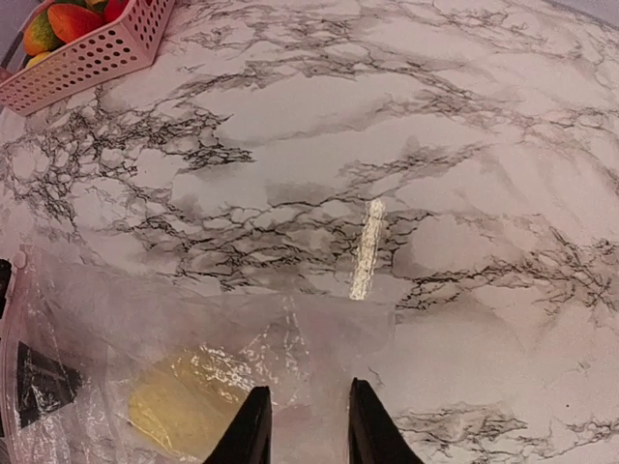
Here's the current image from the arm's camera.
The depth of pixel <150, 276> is 260 millimeters.
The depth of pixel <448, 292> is 220 millimeters.
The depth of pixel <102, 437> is 223 millimeters.
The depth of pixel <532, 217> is 223 millimeters.
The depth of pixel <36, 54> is 319 millimeters.
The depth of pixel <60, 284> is 275 millimeters.
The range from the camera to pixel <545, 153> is 235 millimeters.
